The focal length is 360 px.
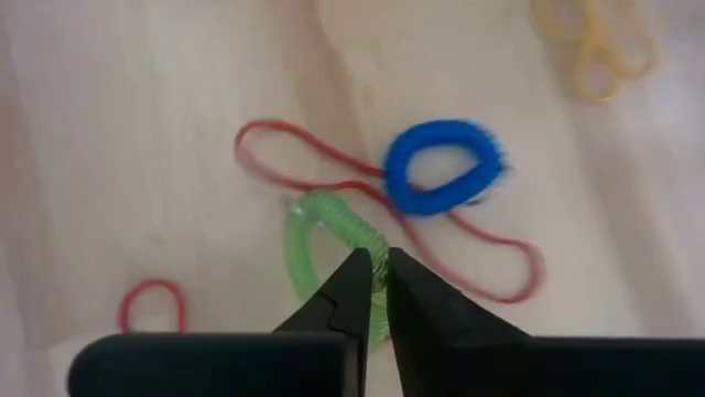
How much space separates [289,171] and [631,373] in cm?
13.3

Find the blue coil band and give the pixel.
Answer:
[443,169]

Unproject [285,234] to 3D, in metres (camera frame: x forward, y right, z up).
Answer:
(0.148, -0.026, -0.014)

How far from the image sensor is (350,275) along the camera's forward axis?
0.084m

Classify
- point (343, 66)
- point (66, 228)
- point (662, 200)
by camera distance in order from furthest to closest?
point (662, 200) > point (343, 66) > point (66, 228)

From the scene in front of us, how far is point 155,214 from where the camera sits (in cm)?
14.0

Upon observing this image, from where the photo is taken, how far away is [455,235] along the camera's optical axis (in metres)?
0.163

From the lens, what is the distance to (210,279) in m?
0.141

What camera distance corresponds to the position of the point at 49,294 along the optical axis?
0.426 feet

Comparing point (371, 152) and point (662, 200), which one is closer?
point (371, 152)

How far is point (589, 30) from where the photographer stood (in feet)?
0.639

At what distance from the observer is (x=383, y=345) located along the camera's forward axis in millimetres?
149

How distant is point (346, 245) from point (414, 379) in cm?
7.5

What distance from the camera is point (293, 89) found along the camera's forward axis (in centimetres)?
15.8

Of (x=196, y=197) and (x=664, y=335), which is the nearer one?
(x=196, y=197)

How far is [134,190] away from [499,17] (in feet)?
0.632

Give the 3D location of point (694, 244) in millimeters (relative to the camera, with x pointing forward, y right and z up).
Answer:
(187, 183, -23)

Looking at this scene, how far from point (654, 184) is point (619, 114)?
42 millimetres
